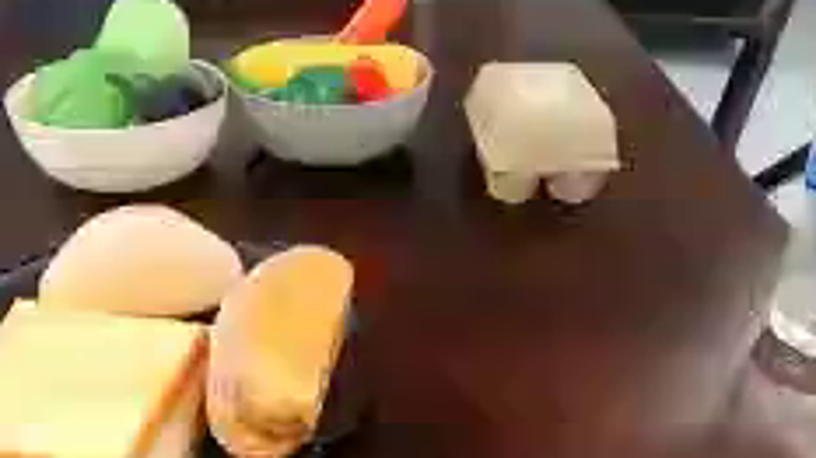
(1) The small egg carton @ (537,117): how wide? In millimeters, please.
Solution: approximately 97 mm
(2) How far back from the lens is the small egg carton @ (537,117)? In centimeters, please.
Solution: approximately 58.8 cm
